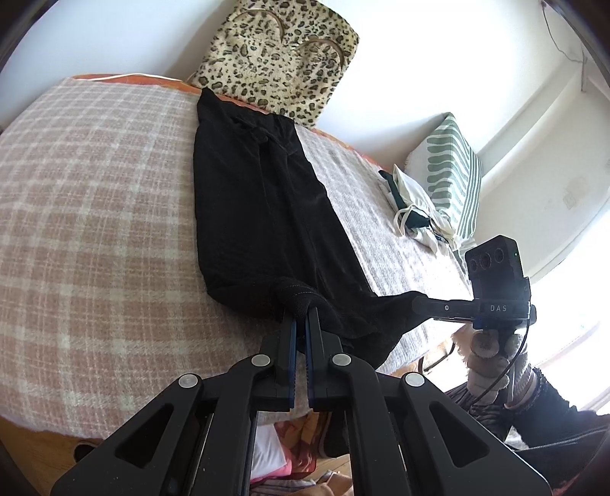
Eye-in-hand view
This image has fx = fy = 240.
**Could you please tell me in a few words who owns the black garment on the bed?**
Can't tell from the photo

**Depth reading at the point @ (x=259, y=214)? In mm, please. Answer in a sentence.**
It's 261mm away.

**What's the distance to the surface at (x=154, y=207) from the camera position? In mm, please. Answer in a sentence.**
It's about 198mm away.

**Please estimate how far the point @ (x=259, y=214) lies from the surface at (x=344, y=272). In mm, please. Tell me briefly.**
Close to 122mm.

**Compute the depth of the leopard bag @ (x=278, y=53) in camera coordinates. In mm, please. Tell me briefly.**
426mm.

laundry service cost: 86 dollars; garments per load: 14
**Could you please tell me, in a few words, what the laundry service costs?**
86 dollars

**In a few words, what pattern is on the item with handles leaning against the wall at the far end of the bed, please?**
Leopard print

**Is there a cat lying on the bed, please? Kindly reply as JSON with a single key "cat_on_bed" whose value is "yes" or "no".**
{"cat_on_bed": "no"}

